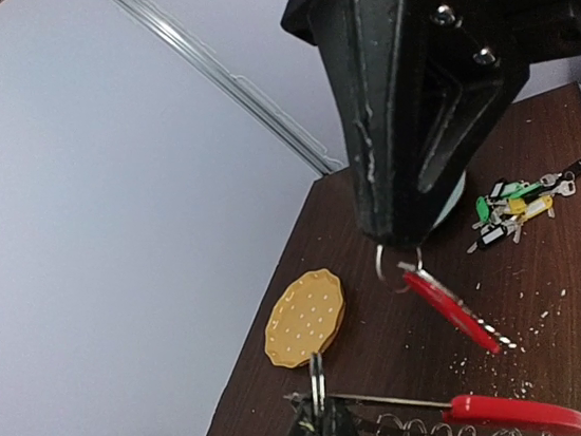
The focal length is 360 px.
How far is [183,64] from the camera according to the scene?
817mm

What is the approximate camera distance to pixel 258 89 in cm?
86.7

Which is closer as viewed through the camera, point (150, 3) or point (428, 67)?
point (428, 67)

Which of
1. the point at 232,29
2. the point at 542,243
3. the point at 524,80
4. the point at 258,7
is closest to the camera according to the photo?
the point at 524,80

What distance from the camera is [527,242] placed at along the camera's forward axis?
0.380m

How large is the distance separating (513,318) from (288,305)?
43.7 centimetres

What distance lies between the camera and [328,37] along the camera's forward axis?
0.099 m

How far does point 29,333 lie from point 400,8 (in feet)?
2.377

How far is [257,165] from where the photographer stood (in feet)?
2.919

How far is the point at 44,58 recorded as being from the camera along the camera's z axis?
0.609 m

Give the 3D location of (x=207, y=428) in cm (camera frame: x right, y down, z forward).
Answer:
(-18.7, 44.8, 66.2)

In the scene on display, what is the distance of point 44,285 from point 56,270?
37mm

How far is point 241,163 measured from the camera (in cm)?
86.4

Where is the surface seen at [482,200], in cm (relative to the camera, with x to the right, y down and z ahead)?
(27.9, -2.8, 46.7)

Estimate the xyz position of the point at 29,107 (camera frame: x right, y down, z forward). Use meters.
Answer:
(-0.546, -0.232, 0.582)

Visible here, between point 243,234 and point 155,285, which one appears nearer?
point 155,285

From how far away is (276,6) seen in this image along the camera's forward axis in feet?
2.110

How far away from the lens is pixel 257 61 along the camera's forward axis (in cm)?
78.9

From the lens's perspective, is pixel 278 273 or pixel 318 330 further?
pixel 278 273

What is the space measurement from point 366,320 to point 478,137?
473 mm

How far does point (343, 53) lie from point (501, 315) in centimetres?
38.5

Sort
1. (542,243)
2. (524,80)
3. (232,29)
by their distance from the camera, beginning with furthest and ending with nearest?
(232,29)
(542,243)
(524,80)

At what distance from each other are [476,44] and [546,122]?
20.70 inches
